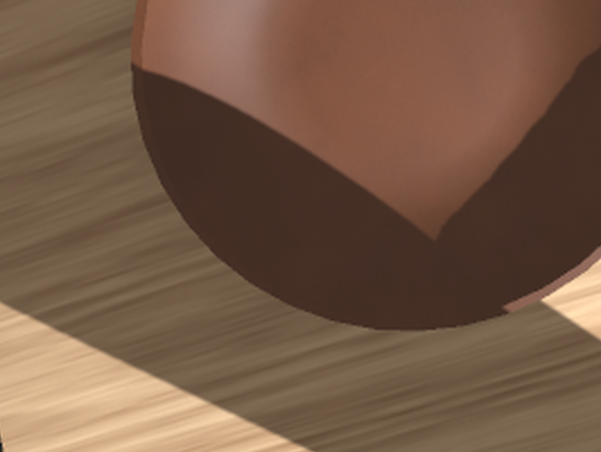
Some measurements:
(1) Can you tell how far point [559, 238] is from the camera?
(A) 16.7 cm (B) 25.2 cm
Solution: (B)
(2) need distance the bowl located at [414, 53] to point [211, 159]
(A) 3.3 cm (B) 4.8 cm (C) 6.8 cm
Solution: (C)
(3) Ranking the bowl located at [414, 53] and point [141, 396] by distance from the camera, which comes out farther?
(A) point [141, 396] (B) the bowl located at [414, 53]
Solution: (A)
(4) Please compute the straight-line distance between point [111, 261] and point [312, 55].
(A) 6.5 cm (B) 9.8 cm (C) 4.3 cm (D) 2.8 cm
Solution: (B)
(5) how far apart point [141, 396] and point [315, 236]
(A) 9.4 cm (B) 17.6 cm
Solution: (A)
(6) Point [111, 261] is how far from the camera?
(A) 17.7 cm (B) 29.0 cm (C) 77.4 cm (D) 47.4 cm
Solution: (B)
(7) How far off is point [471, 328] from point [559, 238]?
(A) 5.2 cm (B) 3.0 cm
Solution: (A)
